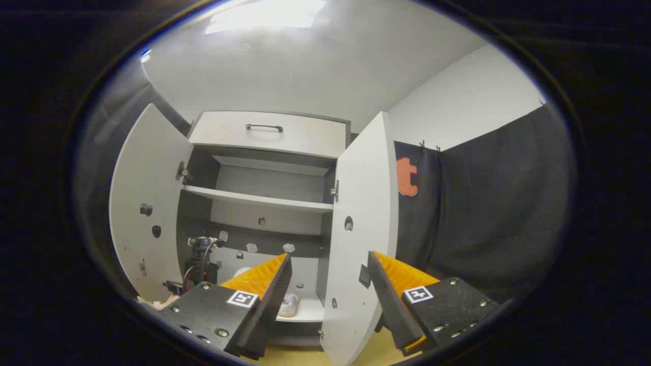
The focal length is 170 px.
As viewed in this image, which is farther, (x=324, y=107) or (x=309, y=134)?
(x=324, y=107)

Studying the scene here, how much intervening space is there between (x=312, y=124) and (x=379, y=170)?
0.34 meters

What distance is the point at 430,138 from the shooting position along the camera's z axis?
110.4 centimetres

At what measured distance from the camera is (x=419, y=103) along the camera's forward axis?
1282mm

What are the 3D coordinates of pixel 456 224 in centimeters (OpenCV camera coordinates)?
(76.5, 25.1, 70.8)

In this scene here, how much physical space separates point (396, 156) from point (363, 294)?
2.971ft

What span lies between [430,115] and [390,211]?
4.850 feet

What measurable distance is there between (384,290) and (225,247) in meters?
0.71

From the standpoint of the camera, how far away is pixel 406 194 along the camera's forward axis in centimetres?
86.5

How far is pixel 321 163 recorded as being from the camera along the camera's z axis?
0.51 metres

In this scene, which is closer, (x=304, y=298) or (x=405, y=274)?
(x=405, y=274)

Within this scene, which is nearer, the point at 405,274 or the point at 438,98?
the point at 405,274

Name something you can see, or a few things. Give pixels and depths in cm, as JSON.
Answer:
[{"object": "shoe", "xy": [289, 304], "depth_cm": 45.6}]

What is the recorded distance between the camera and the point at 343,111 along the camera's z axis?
1968mm

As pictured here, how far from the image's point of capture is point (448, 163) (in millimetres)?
858

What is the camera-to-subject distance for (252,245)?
595 mm

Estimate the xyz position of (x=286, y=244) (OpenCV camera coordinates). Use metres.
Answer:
(-0.167, 0.275, 0.629)

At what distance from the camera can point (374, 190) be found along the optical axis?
243 mm
